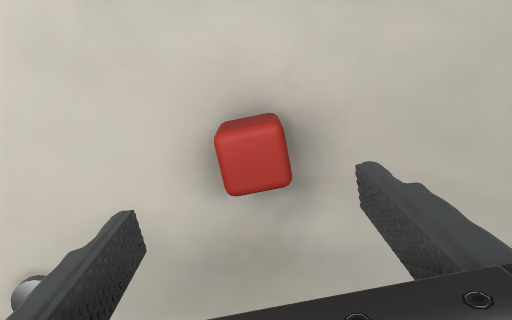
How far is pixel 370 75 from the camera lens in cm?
21.9

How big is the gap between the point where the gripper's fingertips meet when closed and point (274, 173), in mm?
25

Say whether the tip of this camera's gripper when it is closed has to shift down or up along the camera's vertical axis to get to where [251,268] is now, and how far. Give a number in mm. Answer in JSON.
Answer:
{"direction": "down", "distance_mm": 51}

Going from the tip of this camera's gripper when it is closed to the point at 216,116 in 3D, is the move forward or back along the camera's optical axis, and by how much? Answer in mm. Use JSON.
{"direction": "forward", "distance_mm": 41}

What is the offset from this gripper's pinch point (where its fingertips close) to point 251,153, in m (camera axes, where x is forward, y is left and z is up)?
(0.008, -0.002, 0.028)

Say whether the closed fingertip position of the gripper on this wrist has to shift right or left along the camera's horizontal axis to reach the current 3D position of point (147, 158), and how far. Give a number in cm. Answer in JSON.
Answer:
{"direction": "left", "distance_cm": 6.4}

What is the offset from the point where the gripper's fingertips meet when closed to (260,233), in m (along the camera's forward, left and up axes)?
(0.063, -0.007, -0.025)

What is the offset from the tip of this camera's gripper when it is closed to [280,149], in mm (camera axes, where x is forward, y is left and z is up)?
(9, -17, 30)

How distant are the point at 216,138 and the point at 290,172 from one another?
44mm

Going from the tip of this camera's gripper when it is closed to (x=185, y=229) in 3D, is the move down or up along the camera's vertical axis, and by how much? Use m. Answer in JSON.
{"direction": "down", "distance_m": 0.022}

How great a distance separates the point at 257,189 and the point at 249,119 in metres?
0.041

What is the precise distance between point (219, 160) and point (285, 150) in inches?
1.40

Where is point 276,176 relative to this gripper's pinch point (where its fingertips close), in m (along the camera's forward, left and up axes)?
(0.012, -0.015, 0.016)

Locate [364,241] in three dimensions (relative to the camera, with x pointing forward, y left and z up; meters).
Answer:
(0.250, -0.074, -0.055)

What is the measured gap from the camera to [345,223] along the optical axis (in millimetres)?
246

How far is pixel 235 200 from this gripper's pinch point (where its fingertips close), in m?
0.057

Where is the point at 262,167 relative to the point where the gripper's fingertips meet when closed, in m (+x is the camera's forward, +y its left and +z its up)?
(0.011, -0.007, 0.020)

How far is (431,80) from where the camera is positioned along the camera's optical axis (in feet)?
0.723

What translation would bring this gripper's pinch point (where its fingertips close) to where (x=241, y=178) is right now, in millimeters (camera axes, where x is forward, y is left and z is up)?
(12, 4, 15)

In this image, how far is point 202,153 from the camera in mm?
231
